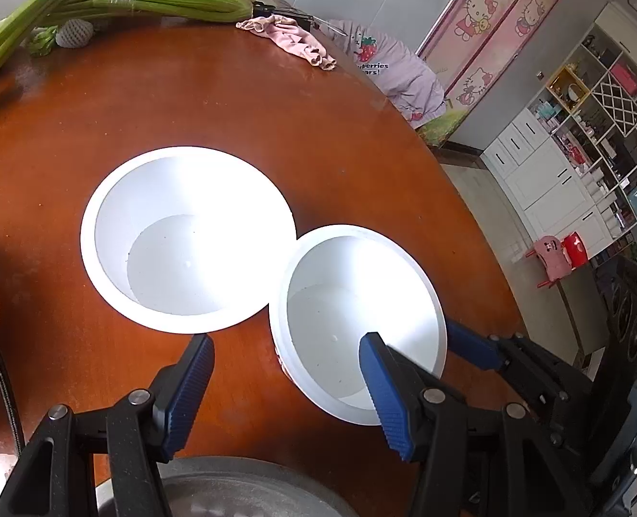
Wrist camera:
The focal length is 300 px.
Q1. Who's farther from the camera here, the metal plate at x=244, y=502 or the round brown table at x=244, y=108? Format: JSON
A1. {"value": "round brown table"}

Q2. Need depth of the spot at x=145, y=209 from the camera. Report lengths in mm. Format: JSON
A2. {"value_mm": 153}

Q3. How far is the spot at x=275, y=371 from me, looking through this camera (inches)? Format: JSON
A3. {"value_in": 6.5}

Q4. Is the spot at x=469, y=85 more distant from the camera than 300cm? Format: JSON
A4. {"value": false}

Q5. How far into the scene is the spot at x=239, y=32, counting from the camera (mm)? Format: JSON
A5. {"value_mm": 393}

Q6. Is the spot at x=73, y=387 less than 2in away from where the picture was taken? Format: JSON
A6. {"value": false}

